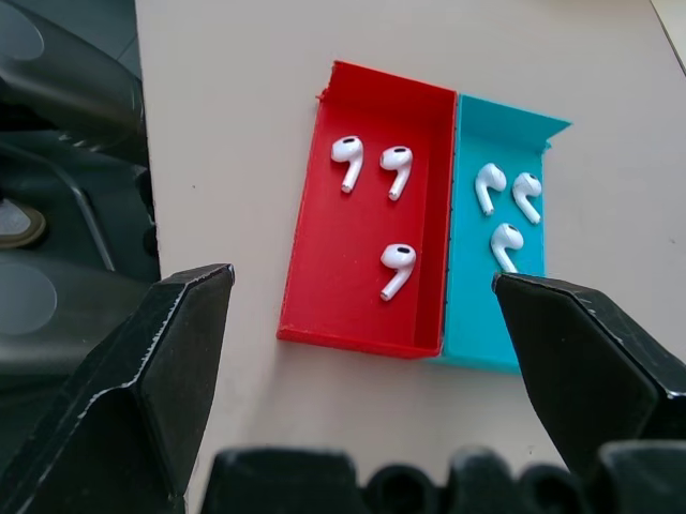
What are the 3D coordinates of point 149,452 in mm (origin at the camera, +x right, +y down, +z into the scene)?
(-28, 29, 62)

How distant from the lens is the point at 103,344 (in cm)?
6.3

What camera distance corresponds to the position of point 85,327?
328 mm

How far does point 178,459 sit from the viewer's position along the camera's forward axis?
0.067 metres

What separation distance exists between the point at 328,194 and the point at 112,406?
0.636 feet

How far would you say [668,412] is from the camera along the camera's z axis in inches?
2.26

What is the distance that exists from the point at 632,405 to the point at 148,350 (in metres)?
0.072

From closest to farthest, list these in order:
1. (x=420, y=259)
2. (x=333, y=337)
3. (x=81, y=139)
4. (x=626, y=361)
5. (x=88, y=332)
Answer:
(x=626, y=361), (x=333, y=337), (x=420, y=259), (x=88, y=332), (x=81, y=139)

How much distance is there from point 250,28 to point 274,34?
0.016 meters

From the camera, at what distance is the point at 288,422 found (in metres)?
0.198

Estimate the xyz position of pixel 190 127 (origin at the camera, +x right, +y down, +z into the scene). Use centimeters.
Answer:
(-8.3, -7.3, 23.7)

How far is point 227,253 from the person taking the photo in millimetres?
218

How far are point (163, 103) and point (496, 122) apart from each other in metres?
0.201

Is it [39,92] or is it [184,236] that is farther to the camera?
[39,92]

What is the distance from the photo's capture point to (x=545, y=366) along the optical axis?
0.082 m

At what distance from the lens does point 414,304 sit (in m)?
0.227

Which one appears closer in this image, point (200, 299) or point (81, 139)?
point (200, 299)

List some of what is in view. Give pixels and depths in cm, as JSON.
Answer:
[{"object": "red-and-blue tray", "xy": [366, 321], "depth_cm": 21.9}]
